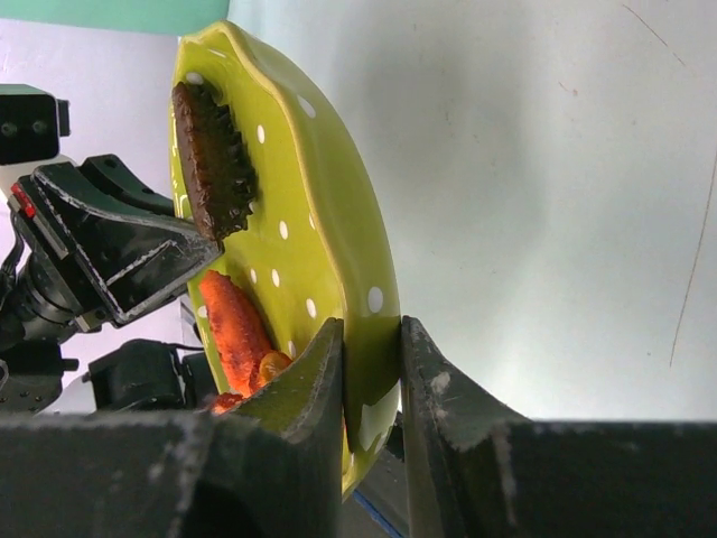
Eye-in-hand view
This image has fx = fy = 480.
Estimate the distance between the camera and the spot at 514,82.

214 mm

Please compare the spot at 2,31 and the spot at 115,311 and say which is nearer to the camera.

the spot at 115,311

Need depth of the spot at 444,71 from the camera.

250 mm

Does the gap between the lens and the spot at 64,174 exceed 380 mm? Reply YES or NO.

NO

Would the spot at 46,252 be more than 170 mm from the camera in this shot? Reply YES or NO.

YES

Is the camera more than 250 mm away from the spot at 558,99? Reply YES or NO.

NO

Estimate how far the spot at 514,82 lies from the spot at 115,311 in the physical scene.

244 mm

